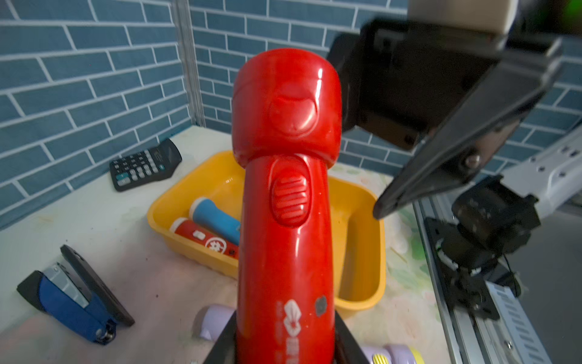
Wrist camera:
camera-to-red-and-white flashlight seen at (202, 235) distance (mm) = 294
the blue flashlight seen at (217, 217) camera distance (mm) = 340
pixel (472, 241) distance from lens (mm) = 325
deeper object, pixel (202, 116) vs pixel (485, 349) = pixel (202, 116)
3D dist the blue flashlight seen at (217, 217) to the red-and-white flashlight seen at (202, 235) (mm) = 50
pixel (502, 89) depth value (mm) = 83
which farther pixel (515, 286) or pixel (116, 18) = pixel (116, 18)
est. distance pixel (502, 89) to pixel (202, 116) (mm) = 749
